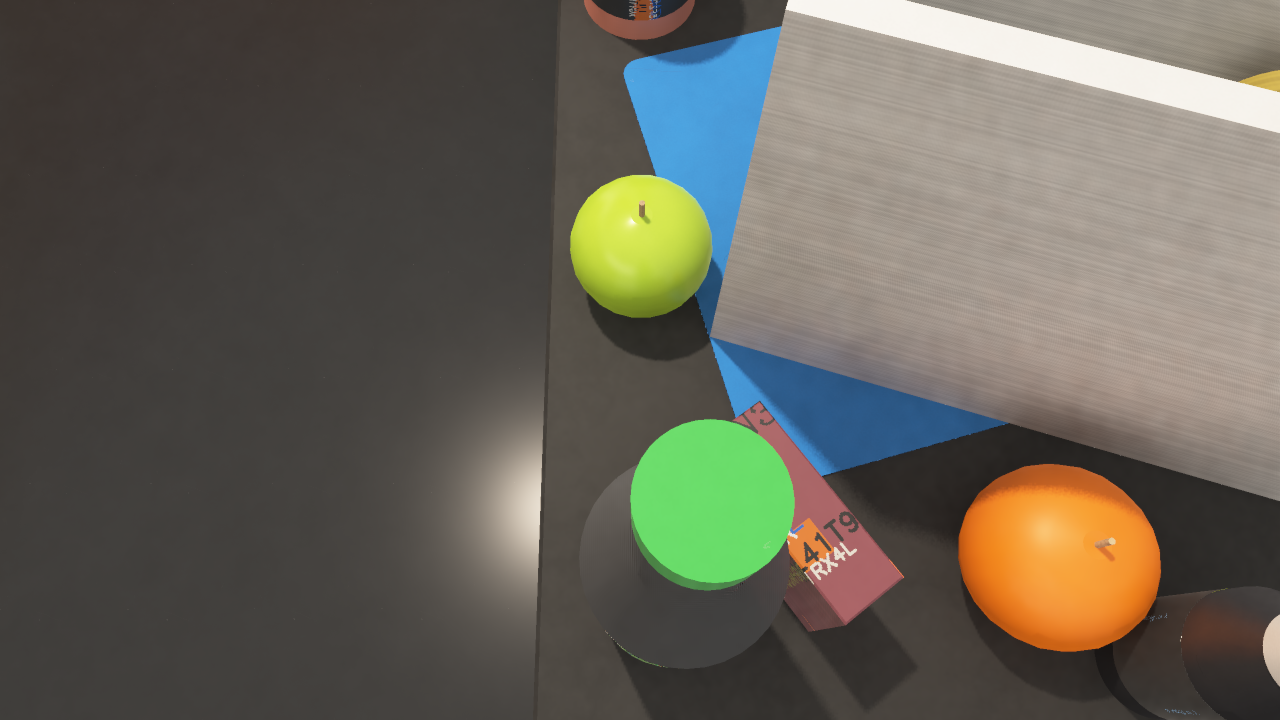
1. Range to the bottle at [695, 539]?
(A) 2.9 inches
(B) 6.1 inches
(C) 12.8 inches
B
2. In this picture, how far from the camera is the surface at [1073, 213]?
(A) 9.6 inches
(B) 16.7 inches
A
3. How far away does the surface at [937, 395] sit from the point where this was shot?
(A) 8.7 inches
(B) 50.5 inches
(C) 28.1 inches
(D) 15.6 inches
D
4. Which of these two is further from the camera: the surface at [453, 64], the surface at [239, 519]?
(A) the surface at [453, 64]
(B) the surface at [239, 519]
A
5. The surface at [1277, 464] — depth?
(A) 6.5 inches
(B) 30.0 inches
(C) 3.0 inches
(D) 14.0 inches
D
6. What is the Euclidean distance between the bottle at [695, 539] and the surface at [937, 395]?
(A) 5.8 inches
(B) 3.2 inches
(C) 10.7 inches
C
